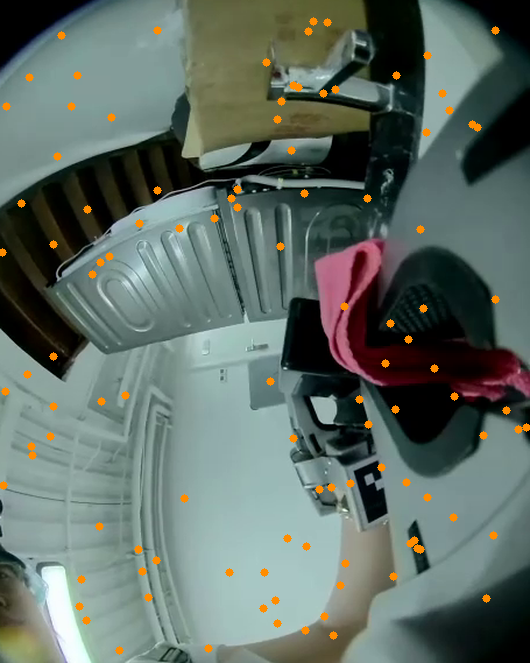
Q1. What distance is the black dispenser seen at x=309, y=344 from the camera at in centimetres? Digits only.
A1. 13.0

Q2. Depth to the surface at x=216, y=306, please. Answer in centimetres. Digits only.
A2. 72.3

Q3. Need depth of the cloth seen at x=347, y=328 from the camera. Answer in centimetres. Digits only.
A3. 9.3

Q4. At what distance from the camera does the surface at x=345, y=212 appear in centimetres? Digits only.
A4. 49.8

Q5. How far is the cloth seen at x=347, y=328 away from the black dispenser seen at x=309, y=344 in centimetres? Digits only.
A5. 4.1

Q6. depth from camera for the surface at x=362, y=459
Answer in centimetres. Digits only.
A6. 9.8

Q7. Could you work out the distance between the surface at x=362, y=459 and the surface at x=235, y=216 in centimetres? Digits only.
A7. 61.6

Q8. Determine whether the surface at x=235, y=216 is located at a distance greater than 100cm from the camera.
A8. No

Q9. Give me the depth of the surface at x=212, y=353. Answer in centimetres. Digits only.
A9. 263.6

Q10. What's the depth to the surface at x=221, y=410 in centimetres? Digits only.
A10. 199.1

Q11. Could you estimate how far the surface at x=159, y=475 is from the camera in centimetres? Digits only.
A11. 138.0

